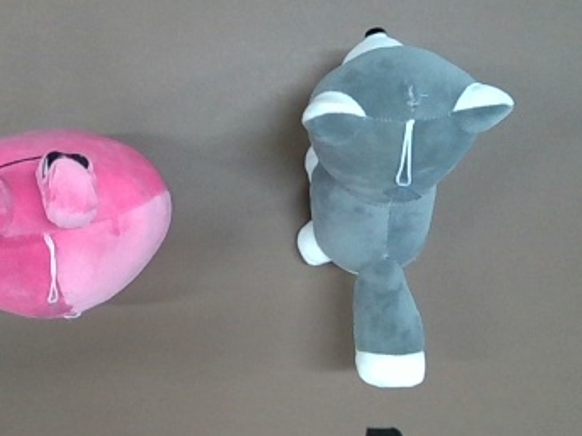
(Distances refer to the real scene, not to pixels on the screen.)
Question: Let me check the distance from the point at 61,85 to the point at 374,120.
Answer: about 28.8cm

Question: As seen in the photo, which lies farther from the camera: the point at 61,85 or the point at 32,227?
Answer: the point at 61,85

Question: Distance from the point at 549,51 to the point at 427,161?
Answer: about 23.3cm

